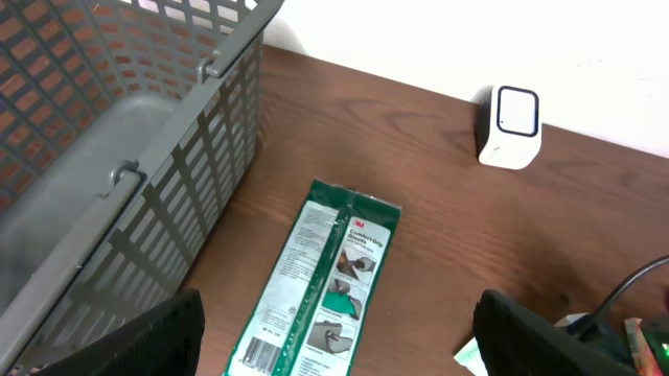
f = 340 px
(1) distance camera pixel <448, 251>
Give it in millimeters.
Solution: The depth is 498 mm.
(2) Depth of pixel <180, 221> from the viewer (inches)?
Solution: Roughly 12.2 in.
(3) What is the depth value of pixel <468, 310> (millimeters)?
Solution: Its depth is about 459 mm.
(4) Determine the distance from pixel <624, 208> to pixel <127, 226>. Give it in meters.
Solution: About 0.726 m.
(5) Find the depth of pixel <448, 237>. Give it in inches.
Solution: Around 20.1 in.
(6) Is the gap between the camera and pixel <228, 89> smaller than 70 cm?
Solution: Yes
